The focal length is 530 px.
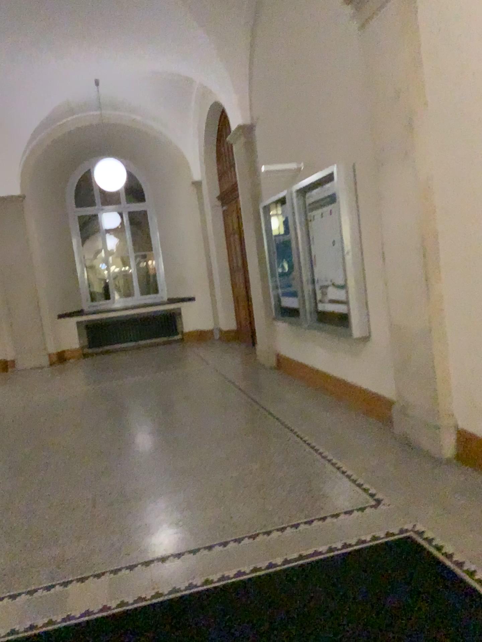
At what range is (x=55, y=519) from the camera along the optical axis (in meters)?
3.43

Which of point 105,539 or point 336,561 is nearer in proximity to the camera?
point 336,561

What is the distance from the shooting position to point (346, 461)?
3.82 meters

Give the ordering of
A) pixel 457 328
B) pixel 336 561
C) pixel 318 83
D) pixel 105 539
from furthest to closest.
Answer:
1. pixel 318 83
2. pixel 457 328
3. pixel 105 539
4. pixel 336 561

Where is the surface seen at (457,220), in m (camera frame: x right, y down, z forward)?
(1.33, -0.57, 3.27)

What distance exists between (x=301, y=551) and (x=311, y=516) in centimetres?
37

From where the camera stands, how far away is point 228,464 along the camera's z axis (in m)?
4.06

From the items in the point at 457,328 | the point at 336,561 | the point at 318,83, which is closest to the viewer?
the point at 336,561

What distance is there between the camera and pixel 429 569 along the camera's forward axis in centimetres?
241

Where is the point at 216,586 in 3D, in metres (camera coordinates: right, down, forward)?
(-0.11, 1.27, 2.48)

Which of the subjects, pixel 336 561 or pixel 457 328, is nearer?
pixel 336 561

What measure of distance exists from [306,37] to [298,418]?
3.55 metres

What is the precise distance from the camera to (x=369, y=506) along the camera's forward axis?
3.09m

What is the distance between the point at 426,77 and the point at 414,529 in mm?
2671

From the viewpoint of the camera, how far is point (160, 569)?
269 cm

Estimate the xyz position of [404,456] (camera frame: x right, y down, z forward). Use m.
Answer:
(1.16, 1.01, 3.78)

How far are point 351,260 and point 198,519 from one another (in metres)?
2.58

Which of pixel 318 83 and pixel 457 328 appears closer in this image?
pixel 457 328

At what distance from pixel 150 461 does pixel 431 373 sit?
226 centimetres

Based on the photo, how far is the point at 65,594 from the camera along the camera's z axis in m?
2.57

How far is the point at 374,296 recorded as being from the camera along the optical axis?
447 cm

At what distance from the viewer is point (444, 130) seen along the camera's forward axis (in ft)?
10.6

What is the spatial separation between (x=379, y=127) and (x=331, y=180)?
39.0 inches
